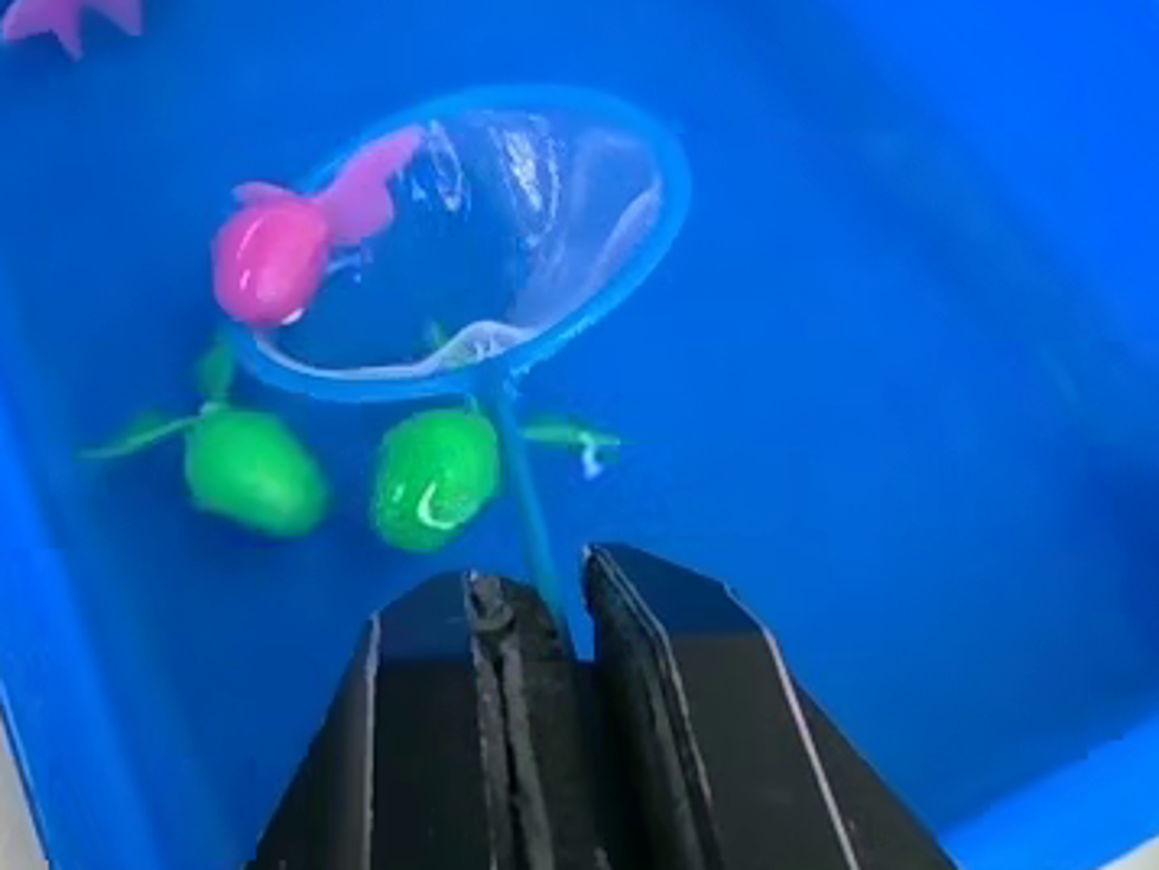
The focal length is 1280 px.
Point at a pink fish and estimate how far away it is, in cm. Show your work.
Position in the image: (274, 245)
Opposite edges: (218, 302), (383, 137)
Size in pixels = √((383 - 218)² + (302 - 137)²) = 233 px
Physical size ≈ 3.9 cm
Distance = focal length · physical size / size in pixels = 1280 · 3.9 / 233 = 21.4 cm
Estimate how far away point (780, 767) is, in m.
0.066
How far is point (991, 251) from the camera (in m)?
0.234
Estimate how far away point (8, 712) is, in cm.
14.2
